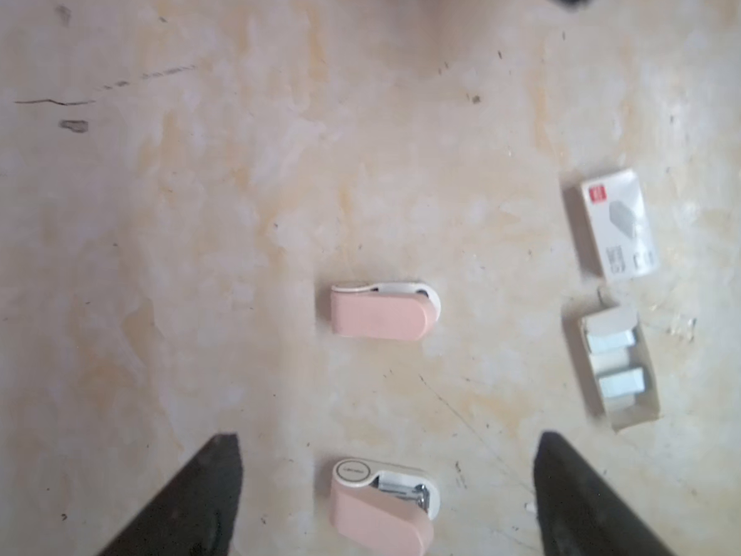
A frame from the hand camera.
Question: gap between jaw tips and the opened tray at (x=634, y=414)?
Answer: 21.5 centimeters

